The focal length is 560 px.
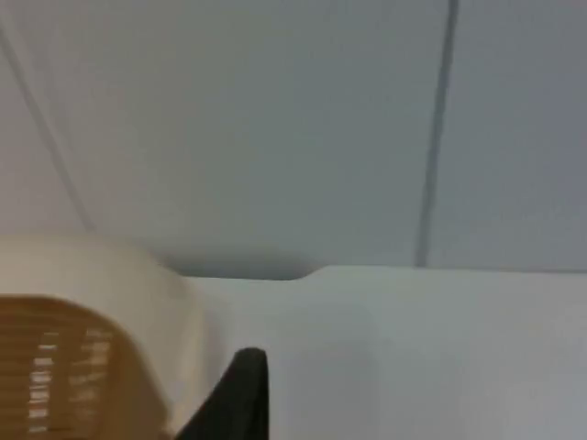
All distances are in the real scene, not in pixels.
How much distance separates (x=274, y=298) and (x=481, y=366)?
0.788ft

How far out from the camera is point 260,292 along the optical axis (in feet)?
2.21

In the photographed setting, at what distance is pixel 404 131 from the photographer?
0.54 metres

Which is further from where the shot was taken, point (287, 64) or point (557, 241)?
point (557, 241)

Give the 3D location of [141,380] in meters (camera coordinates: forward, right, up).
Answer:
(0.387, -0.104, -0.100)

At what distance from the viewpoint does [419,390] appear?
567mm

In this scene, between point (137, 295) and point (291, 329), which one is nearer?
point (137, 295)

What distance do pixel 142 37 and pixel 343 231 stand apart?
0.993 feet

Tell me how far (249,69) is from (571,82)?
281 mm

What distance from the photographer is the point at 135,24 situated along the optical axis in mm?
485

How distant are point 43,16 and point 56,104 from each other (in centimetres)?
9.5

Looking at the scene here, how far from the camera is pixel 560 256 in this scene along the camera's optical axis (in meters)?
0.65

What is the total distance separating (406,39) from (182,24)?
0.626 ft

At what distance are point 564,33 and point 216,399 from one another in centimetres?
47.6

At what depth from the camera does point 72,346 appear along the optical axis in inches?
14.44

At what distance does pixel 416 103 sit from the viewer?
51.7cm

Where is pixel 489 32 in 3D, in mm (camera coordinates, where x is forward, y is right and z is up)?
(462, 161, 167)

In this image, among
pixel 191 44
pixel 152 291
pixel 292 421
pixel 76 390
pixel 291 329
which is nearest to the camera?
pixel 76 390

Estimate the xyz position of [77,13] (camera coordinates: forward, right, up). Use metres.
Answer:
(0.483, -0.184, 0.191)

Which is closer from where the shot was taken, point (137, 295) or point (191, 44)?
point (137, 295)

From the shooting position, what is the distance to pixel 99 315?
0.36 m

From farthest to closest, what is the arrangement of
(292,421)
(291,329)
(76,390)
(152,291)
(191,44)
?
(291,329) → (292,421) → (191,44) → (152,291) → (76,390)

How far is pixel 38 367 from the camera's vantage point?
1.207ft
